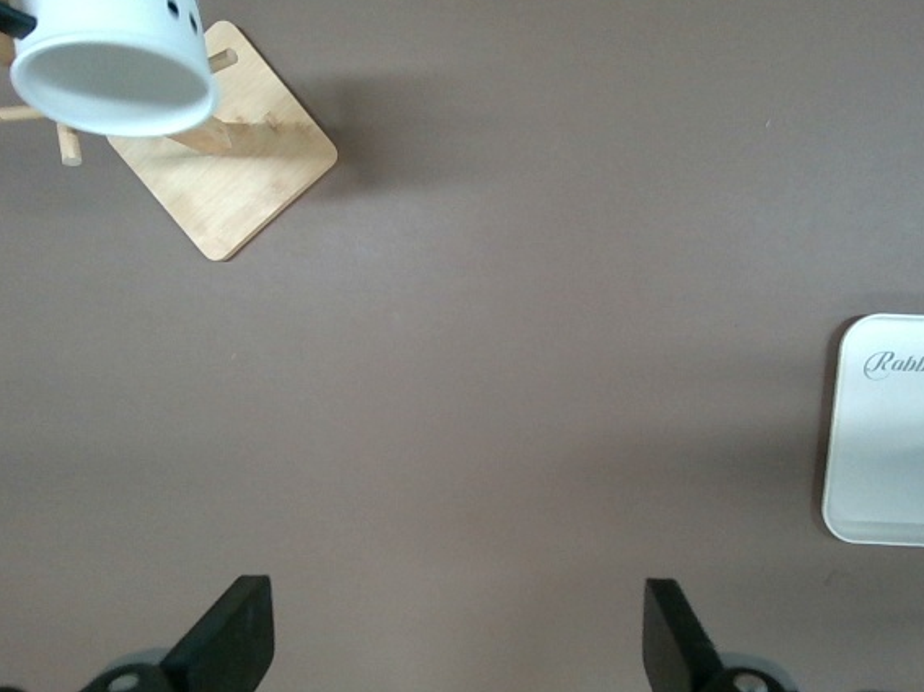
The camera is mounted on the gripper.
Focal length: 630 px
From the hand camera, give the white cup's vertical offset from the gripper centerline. Up: 20.4 cm.
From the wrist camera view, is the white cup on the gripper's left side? Yes.
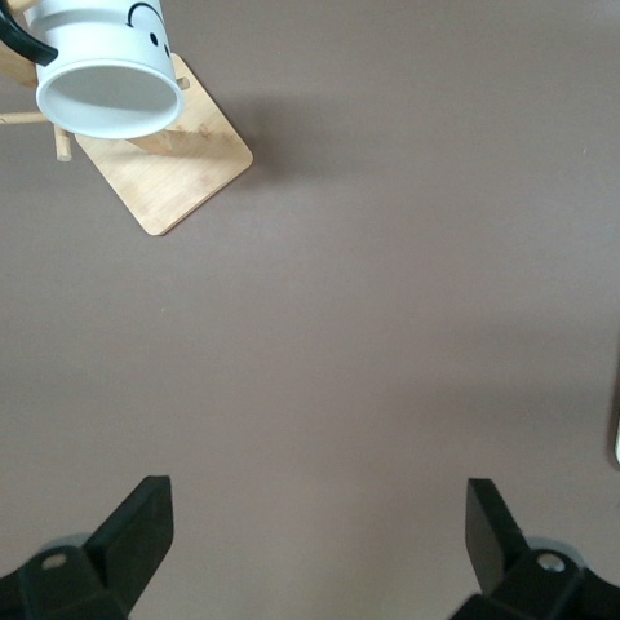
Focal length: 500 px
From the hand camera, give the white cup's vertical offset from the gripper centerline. Up: 20.9 cm.
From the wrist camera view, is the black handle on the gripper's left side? Yes.
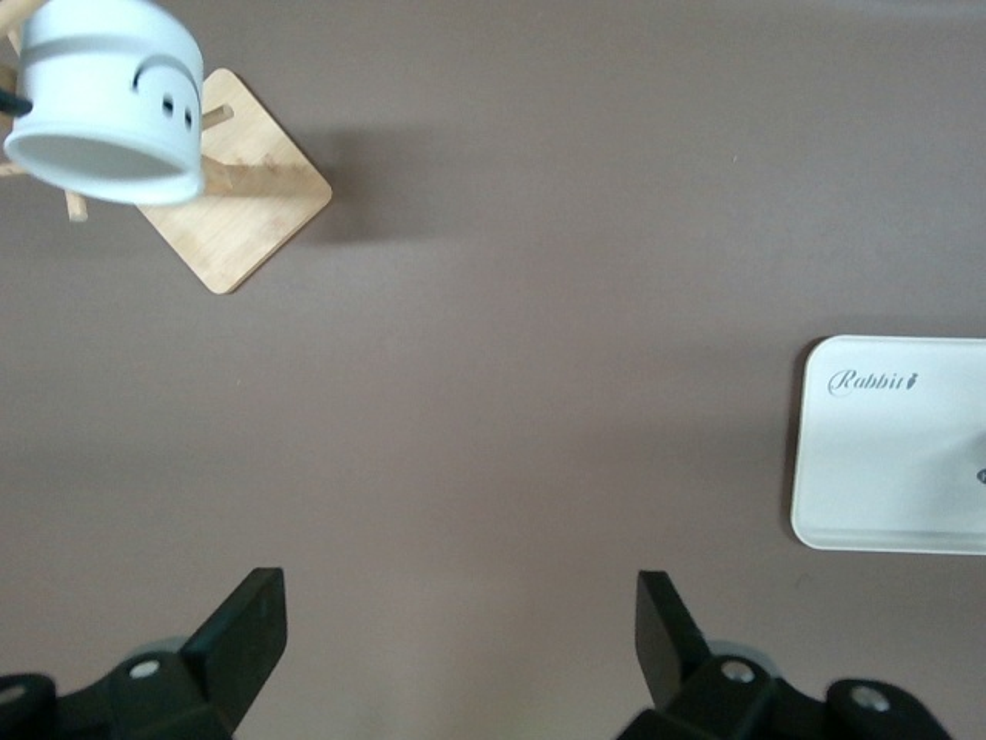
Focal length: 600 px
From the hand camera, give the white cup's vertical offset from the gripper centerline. Up: 20.3 cm.
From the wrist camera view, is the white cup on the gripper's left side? Yes.
